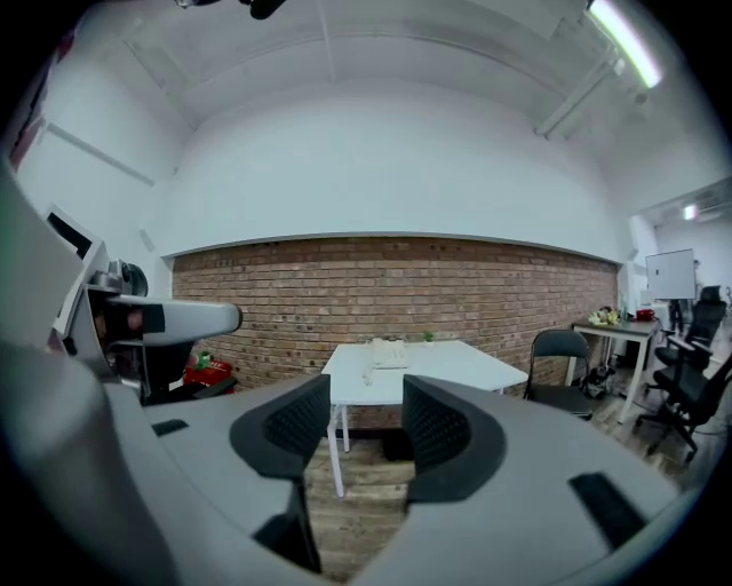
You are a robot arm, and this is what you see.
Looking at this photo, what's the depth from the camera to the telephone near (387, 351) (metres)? The depth is 0.767 m.
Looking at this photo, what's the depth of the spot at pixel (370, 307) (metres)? The depth is 1.062 m.
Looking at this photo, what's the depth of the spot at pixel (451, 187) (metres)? The depth is 0.941 m.
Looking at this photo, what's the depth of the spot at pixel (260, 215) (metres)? The depth is 0.962 m.
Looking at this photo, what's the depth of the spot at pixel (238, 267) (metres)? The depth is 1.104 m.
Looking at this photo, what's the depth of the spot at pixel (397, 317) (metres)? The depth is 1.054 m.
